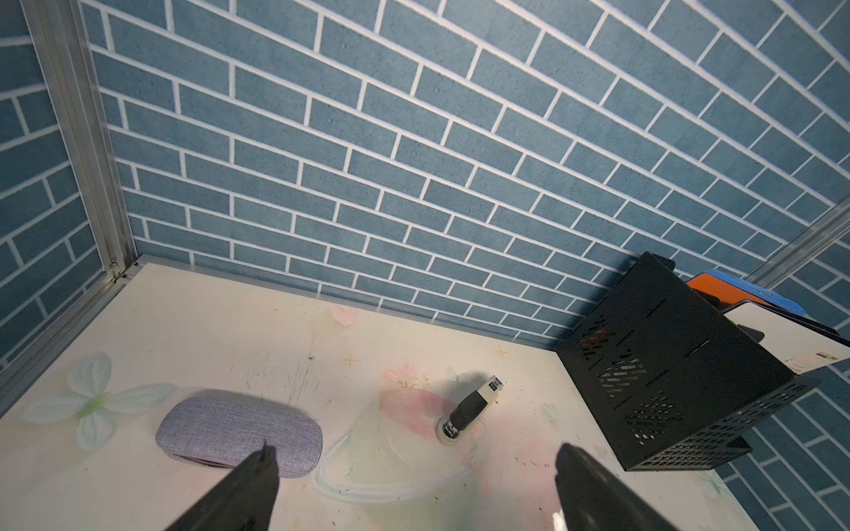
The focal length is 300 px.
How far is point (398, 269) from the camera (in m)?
0.552
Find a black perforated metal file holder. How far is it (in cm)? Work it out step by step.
Pixel: (677, 382)
Edge pixels: (611, 446), (728, 320)
Size in the image = √((728 - 611)² + (446 - 320)²) = 172 px
True size ≈ 26.9 cm
Depth = focal length × true size / size in the image = 300 × 26.9 / 172 = 46.9 cm
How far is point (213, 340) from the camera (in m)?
0.409
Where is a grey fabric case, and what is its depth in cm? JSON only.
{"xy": [210, 432], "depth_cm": 31.1}
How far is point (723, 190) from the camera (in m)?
0.510
